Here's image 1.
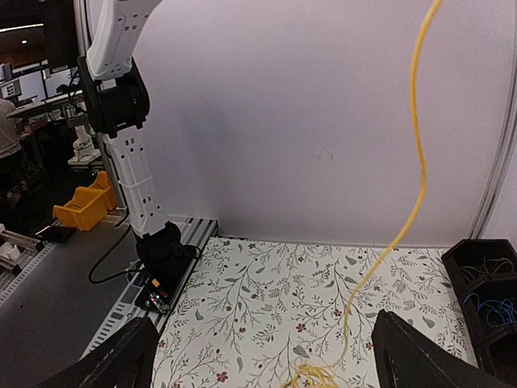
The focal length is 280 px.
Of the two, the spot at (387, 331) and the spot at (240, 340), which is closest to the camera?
spot at (387, 331)

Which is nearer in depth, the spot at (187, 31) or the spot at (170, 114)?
spot at (187, 31)

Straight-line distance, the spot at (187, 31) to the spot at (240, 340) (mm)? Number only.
629

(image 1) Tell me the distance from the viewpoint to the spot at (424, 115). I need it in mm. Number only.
503

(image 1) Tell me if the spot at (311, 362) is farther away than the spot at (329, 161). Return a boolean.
false

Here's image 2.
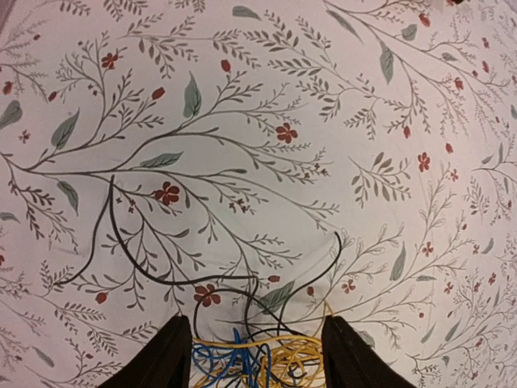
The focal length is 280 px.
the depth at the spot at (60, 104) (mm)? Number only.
159

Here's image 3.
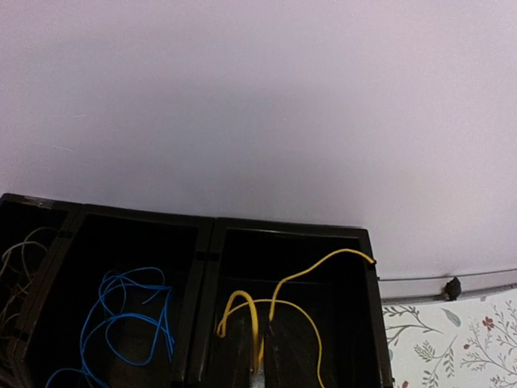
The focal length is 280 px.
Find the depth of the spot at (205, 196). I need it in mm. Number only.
201

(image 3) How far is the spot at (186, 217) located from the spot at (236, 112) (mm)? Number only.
95

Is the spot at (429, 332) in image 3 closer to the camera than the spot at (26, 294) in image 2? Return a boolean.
false

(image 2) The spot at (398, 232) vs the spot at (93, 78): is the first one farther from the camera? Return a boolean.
true

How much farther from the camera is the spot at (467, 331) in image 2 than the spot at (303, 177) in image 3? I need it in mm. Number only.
54

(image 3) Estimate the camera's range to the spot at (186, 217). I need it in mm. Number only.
207

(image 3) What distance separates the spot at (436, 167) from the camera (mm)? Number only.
167

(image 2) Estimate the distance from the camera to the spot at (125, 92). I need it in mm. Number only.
168

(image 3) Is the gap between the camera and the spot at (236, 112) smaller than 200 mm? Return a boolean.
true

